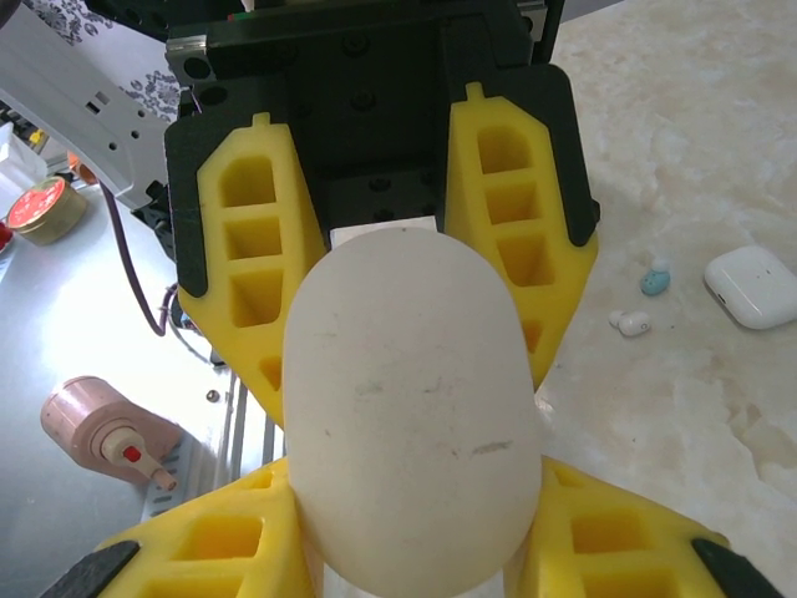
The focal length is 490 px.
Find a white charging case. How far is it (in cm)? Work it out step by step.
Pixel: (749, 279)
Endpoints: (723, 255), (788, 320)
Size in pixels = sqrt((788 - 723)^2 + (320 - 255)^2) = 92 px
Physical size: about 5.7 cm
Distance = focal length * physical size / size in pixels = 490 * 5.7 / 92 = 30.4 cm
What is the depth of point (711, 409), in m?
0.306
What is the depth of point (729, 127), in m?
0.421
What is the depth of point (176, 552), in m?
0.061
